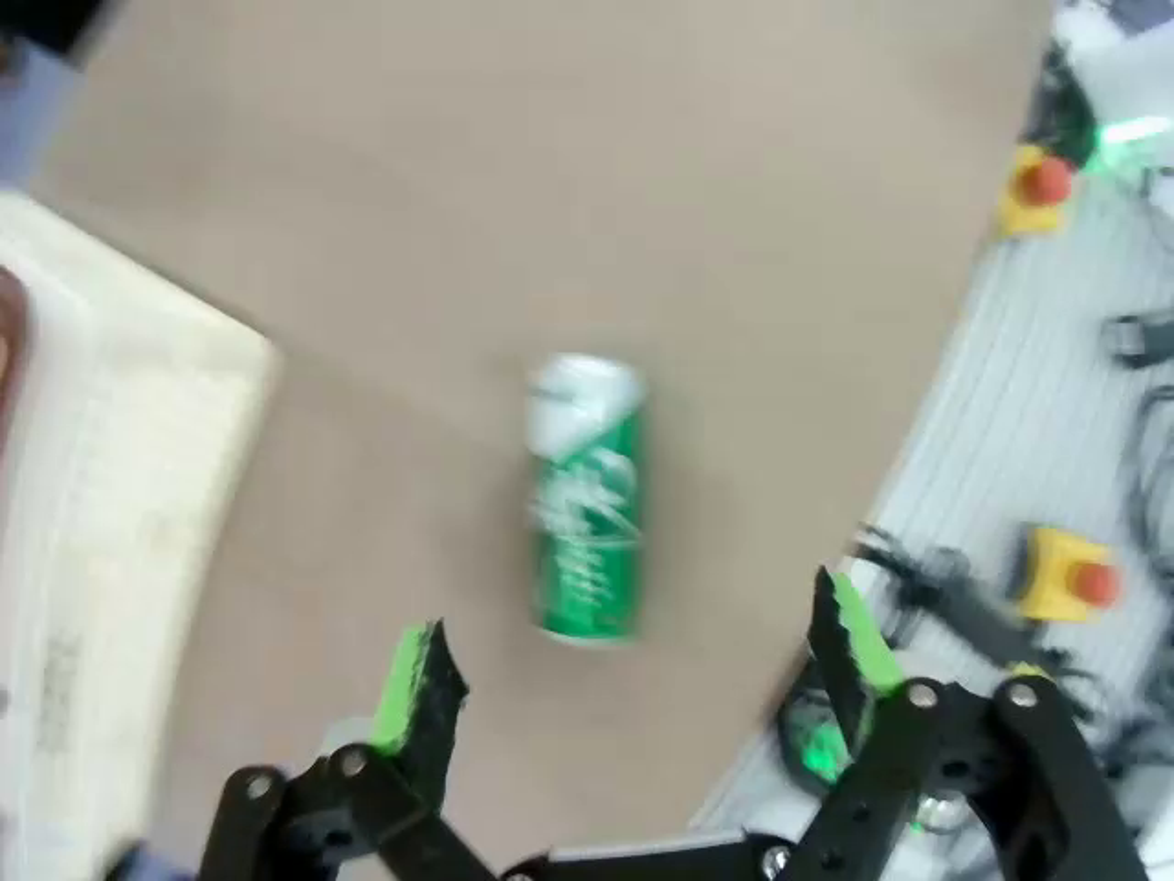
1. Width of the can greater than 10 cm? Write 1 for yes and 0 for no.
0
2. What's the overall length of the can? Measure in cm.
13.9
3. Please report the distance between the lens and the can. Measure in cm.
30.9
